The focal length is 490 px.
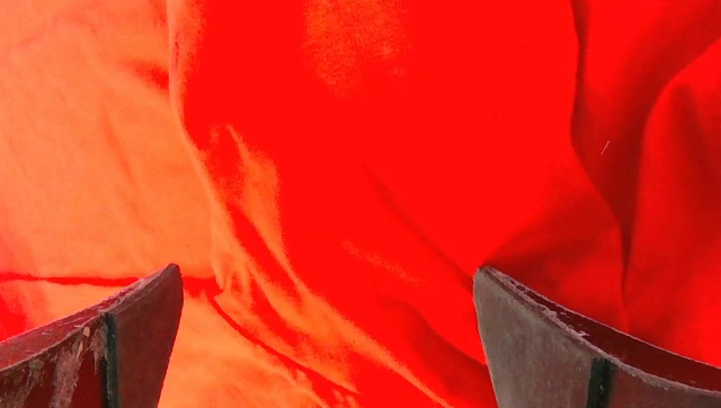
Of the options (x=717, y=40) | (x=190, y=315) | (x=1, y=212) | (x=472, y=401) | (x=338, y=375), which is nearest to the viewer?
(x=717, y=40)

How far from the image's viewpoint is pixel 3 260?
356 millimetres

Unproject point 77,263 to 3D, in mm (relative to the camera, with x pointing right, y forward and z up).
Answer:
(-171, 285, -36)

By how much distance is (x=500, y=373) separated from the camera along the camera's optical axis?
0.412 feet

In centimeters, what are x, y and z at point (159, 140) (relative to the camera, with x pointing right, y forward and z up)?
(-8.8, 20.8, 2.8)

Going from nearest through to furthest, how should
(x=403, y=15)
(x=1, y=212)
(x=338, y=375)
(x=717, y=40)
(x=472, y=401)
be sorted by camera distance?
(x=717, y=40)
(x=403, y=15)
(x=472, y=401)
(x=338, y=375)
(x=1, y=212)

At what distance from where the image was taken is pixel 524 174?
12.5 cm

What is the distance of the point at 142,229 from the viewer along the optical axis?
0.234 metres

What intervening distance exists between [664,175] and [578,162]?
0.018 metres

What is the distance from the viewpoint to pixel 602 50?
108 mm

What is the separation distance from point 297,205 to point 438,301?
54 millimetres

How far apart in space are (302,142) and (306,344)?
0.075m

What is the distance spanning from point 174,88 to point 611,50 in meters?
0.130

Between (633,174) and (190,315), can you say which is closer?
(633,174)

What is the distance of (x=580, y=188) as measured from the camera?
0.394 feet

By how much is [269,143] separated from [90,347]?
8.4cm

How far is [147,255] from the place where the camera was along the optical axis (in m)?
0.237

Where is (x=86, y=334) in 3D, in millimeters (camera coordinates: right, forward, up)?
(-52, 89, -24)

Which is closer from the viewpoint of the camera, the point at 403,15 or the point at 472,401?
the point at 403,15

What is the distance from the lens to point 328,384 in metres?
0.179

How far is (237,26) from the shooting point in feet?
0.487

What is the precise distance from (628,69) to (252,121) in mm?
105

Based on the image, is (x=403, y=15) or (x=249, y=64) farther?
(x=249, y=64)
